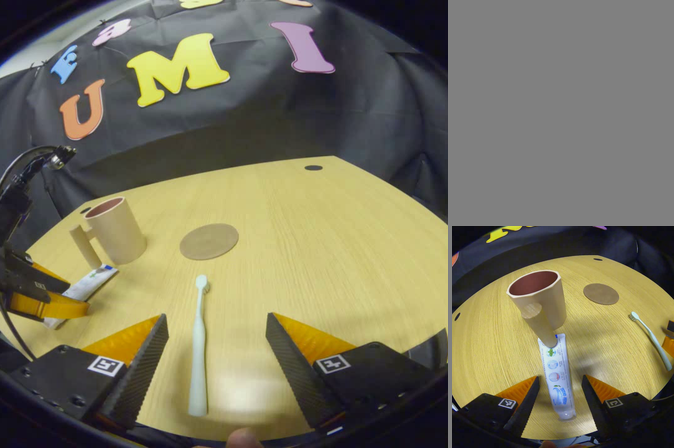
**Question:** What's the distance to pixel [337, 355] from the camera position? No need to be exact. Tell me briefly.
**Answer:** 6cm.

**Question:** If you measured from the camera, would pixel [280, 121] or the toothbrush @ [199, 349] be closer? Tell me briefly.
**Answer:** The nearer one is the toothbrush @ [199, 349].

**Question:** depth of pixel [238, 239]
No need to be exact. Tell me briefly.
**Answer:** I'd say 28cm.

